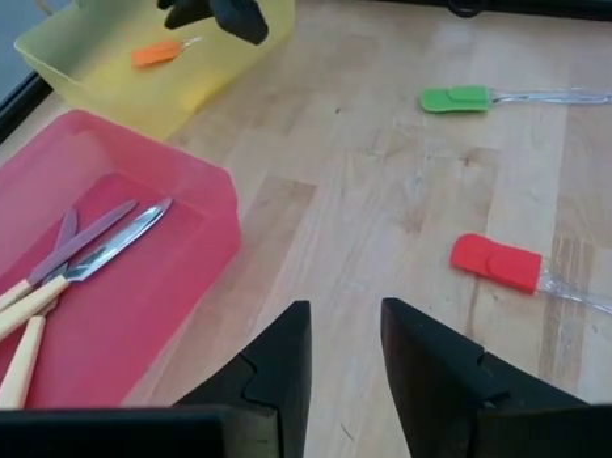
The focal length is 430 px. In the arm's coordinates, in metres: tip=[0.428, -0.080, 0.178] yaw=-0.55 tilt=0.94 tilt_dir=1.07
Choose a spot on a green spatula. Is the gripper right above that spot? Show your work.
Green spatula: pixel (469, 97)
Where the gripper would land: (339, 435)
Gap right in the picture: about 0.133 m
Gap up in the picture: about 0.284 m
Picture right, in the arm's axes = (cos(yaw), sin(yaw)) = (cos(-0.55), sin(-0.55)) = (0.853, -0.523)
Picture up, in the arm's axes = (-sin(yaw), cos(yaw)) = (0.523, 0.853)
Move = gap right * picture right + gap up * picture up = 0.133 * (0.853, -0.523) + 0.284 * (0.523, 0.853) = (0.262, 0.173) m
Goal = tip + move = (0.428, -0.080) + (0.262, 0.173) = (0.690, 0.093) m
Length of the move = sqrt(0.262^2 + 0.173^2) = 0.314 m
Lined up (within 0.02 m)? 0.314 >= 0.02, so no
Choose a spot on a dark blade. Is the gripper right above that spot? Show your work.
Dark blade: pixel (98, 227)
Where the gripper would land: (339, 435)
Gap right in the picture: about -0.200 m
Gap up in the picture: about 0.169 m
Picture right, in the arm's axes = (cos(yaw), sin(yaw)) = (cos(-0.55), sin(-0.55)) = (0.853, -0.523)
Picture up, in the arm's axes = (-sin(yaw), cos(yaw)) = (0.523, 0.853)
Move = gap right * picture right + gap up * picture up = -0.200 * (0.853, -0.523) + 0.169 * (0.523, 0.853) = (-0.082, 0.249) m
Goal = tip + move = (0.428, -0.080) + (-0.082, 0.249) = (0.346, 0.169) m
Length of the move = sqrt((-0.082)^2 + 0.249^2) = 0.262 m
Lined up (within 0.02 m)? 0.262 >= 0.02, so no
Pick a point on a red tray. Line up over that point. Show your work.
Red tray: pixel (87, 165)
Where the gripper would land: (339, 435)
Gap right in the picture: about -0.220 m
Gap up in the picture: about 0.227 m
Picture right, in the arm's axes = (cos(yaw), sin(yaw)) = (cos(-0.55), sin(-0.55)) = (0.853, -0.523)
Picture up, in the arm's axes = (-sin(yaw), cos(yaw)) = (0.523, 0.853)
Move = gap right * picture right + gap up * picture up = -0.220 * (0.853, -0.523) + 0.227 * (0.523, 0.853) = (-0.069, 0.309) m
Goal = tip + move = (0.428, -0.080) + (-0.069, 0.309) = (0.359, 0.229) m
Length of the move = sqrt((-0.069)^2 + 0.309^2) = 0.317 m
Lined up before the move (within 0.02 m)? 0.317 >= 0.02, so no
